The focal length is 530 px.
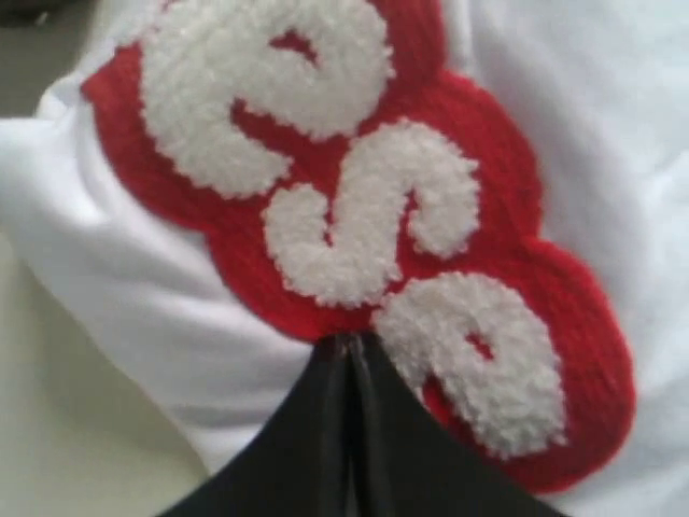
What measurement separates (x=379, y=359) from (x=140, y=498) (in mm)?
91

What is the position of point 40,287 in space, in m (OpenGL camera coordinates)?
(-0.088, -0.015, -0.156)

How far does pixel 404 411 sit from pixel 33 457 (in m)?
0.12

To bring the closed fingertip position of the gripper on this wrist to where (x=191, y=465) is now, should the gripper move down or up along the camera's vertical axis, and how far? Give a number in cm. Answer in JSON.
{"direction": "down", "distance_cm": 3.1}

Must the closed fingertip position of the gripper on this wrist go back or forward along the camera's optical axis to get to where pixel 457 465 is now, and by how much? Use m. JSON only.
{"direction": "back", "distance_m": 0.051}

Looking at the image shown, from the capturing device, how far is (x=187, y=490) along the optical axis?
0.14 metres

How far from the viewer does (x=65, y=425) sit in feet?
0.50

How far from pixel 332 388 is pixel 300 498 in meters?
0.03

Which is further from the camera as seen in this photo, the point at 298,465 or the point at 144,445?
the point at 144,445

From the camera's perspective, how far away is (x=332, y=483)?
0.07 metres

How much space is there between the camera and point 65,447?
15.2 cm

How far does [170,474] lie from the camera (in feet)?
0.48

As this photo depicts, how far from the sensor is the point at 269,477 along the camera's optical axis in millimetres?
66

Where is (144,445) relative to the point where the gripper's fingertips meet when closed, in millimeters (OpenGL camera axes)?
(-56, -27, -29)

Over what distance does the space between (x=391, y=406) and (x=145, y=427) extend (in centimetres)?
9.3

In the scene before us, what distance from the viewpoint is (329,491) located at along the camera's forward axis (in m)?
0.06

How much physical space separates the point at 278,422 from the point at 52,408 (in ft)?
0.34

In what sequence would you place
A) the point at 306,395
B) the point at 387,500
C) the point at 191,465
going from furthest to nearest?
1. the point at 191,465
2. the point at 306,395
3. the point at 387,500

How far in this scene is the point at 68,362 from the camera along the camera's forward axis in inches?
6.03

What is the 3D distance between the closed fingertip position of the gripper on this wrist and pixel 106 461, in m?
0.08

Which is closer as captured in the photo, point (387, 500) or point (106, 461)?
point (387, 500)

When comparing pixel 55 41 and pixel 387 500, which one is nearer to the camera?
pixel 387 500

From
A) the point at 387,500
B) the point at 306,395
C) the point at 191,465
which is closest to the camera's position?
the point at 387,500

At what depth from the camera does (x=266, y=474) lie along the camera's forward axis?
0.221ft

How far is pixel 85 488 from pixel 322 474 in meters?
0.12

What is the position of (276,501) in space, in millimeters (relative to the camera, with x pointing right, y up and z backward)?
(-8, -30, -61)

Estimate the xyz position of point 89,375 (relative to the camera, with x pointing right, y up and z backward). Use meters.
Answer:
(-0.072, -0.040, -0.152)
